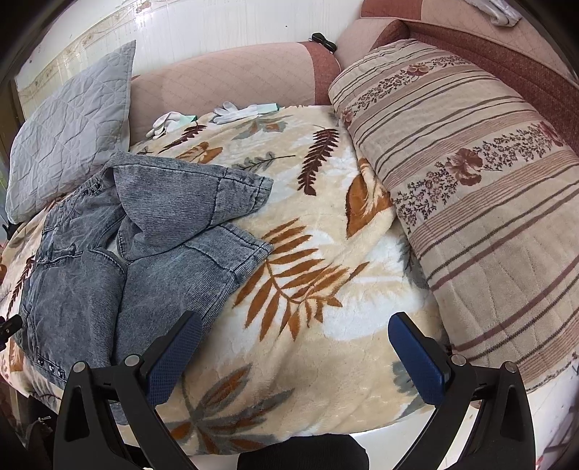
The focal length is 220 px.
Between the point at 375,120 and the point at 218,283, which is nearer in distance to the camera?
the point at 218,283

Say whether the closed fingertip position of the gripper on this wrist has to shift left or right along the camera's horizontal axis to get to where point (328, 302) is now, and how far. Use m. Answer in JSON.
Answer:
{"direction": "right", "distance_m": 0.033}

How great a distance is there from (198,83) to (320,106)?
35.8 centimetres

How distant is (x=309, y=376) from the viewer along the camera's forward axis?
0.579 feet

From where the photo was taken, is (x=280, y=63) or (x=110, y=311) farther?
(x=280, y=63)

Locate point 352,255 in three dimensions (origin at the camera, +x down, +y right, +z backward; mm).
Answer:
(8, 64, -237)

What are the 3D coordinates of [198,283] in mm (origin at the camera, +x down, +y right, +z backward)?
(34, -93, -202)

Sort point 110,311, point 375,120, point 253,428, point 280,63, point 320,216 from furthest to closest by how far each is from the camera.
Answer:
1. point 280,63
2. point 375,120
3. point 320,216
4. point 110,311
5. point 253,428

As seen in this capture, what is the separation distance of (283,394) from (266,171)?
1.035ft

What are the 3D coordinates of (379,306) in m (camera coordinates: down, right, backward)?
(0.058, 0.086, -0.207)

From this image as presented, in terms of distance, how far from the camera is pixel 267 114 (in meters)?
0.49

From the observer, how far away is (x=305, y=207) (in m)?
0.29

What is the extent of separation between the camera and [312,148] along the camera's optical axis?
0.39 m

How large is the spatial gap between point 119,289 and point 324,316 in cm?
23.3

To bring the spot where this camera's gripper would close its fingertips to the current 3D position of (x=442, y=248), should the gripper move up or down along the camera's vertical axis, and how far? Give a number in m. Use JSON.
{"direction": "up", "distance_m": 0.037}

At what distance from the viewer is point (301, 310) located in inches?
8.25

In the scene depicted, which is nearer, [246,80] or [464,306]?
[464,306]

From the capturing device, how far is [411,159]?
0.25 meters

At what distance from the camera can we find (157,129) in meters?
0.49

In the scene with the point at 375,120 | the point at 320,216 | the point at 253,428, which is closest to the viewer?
the point at 253,428

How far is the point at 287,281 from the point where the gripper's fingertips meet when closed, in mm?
101

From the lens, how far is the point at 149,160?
0.21m

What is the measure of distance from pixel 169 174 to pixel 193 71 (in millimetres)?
498

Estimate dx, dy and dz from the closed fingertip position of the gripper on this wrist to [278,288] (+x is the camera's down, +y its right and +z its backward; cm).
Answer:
(0.4, -1.7, -9.6)

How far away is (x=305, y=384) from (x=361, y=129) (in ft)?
1.28

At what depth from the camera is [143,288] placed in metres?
0.21

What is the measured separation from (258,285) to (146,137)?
61.0 centimetres
